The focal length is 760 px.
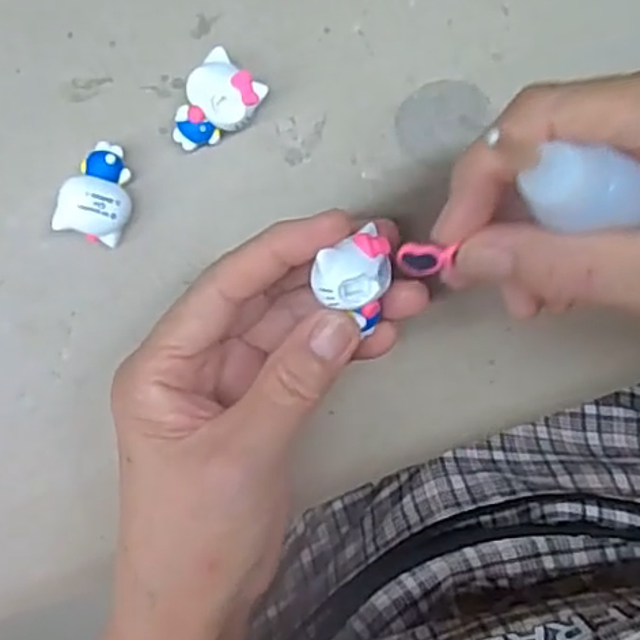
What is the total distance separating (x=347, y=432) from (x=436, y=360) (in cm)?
4.4

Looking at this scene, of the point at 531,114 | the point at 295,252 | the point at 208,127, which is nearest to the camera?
the point at 531,114

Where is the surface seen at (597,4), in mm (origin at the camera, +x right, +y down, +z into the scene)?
(100, -115, 282)

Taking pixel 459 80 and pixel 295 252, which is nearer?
pixel 295 252

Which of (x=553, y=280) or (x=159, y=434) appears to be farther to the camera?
(x=159, y=434)

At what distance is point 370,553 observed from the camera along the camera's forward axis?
1.088 ft

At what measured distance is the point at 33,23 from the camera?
0.277 metres

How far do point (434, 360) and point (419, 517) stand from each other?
76 millimetres

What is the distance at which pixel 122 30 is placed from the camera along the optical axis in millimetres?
279

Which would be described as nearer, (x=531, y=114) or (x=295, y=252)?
(x=531, y=114)

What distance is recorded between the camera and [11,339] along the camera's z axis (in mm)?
282

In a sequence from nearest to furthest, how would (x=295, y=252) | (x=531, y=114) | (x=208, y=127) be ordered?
(x=531, y=114) < (x=295, y=252) < (x=208, y=127)

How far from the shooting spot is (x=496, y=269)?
0.217 meters

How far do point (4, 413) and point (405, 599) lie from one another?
0.183 meters

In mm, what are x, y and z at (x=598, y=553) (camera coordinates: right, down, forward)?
(112, 95, 325)

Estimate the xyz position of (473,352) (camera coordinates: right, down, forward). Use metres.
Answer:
(0.057, 0.012, 0.291)

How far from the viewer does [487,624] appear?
26.8 cm

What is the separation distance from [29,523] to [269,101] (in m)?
0.187

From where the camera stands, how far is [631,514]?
327 mm

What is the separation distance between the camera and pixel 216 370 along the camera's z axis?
0.817 feet

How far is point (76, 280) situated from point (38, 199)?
3.5 cm

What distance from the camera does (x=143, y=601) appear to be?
23.2cm

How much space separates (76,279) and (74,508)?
8.8 cm
